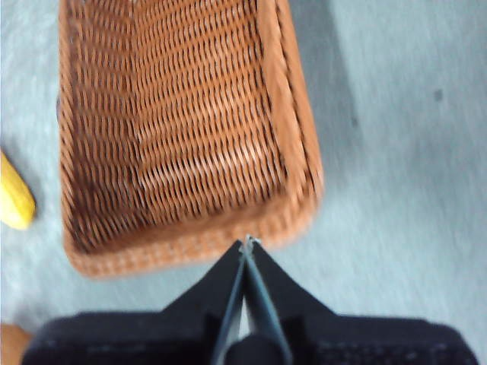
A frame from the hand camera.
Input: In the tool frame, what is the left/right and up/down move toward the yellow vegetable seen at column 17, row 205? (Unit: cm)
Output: Move 23.2cm to the left and 7.6cm down.
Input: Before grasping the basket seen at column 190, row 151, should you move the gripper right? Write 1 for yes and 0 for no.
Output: 0
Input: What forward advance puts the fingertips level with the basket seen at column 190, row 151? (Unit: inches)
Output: It's 6.2in.
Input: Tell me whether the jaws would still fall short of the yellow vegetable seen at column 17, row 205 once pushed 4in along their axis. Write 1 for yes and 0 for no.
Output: 1
